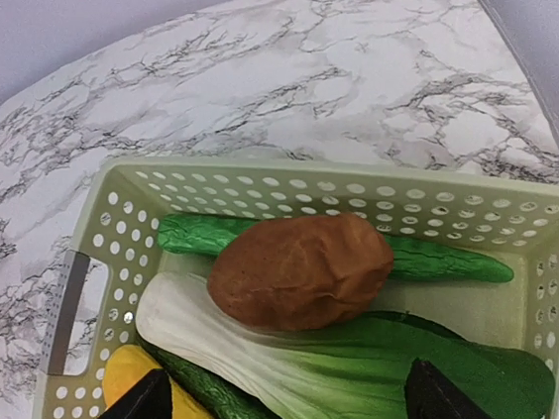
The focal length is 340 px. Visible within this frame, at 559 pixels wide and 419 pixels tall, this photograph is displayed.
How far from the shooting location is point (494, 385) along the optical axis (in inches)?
4.70

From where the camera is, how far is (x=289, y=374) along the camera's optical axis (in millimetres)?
148

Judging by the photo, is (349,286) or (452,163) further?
(452,163)

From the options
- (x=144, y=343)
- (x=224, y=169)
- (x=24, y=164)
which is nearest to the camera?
(x=224, y=169)

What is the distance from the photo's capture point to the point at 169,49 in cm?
37.7

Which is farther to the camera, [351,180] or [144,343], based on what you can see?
[144,343]

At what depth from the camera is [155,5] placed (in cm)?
40.4

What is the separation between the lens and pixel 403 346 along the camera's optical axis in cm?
14.5

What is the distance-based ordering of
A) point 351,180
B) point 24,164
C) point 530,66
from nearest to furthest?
point 351,180 < point 530,66 < point 24,164

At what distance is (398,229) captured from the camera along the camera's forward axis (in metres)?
0.194

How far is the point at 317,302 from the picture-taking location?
13.9cm

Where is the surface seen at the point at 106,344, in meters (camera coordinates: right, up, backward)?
(-0.118, -0.091, -0.200)

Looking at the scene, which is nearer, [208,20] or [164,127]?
[164,127]

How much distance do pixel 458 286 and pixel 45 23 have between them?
24.58 inches

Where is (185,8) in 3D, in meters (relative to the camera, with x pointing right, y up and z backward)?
(-0.133, 0.285, -0.415)

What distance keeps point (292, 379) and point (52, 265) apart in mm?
281

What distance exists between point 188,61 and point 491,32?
0.328 m

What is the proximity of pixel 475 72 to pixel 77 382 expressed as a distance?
39.3 cm

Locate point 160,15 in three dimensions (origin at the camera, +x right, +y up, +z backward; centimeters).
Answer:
(-17.3, 28.2, -42.1)

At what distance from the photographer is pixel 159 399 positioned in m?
0.082

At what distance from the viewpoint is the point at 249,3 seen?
0.375 m

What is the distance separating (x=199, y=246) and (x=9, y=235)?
1.004 ft

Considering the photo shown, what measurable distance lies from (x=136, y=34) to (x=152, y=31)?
0.104ft
